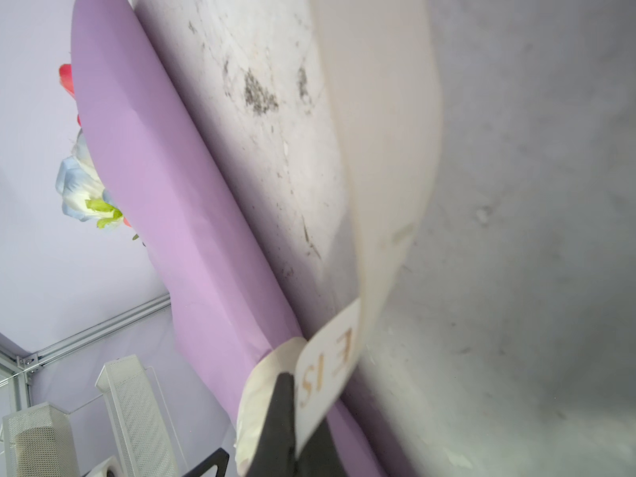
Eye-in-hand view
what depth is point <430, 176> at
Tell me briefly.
The camera sees point <430, 176> at a depth of 0.070 metres.
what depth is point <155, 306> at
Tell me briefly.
The camera sees point <155, 306> at a depth of 0.795 metres.
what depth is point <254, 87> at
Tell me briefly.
The camera sees point <254, 87> at a depth of 0.115 metres.
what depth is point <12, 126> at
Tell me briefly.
The camera sees point <12, 126> at a depth of 0.340 metres.
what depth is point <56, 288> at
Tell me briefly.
The camera sees point <56, 288> at a depth of 0.556 metres.
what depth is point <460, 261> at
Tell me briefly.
The camera sees point <460, 261> at a depth of 0.072 metres.
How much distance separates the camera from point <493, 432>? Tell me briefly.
Seen from the camera, point <493, 432> lies at a depth of 0.083 metres.
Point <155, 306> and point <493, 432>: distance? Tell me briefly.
The real-world distance between point <155, 306> and point <493, 432> is approximately 0.916 metres.
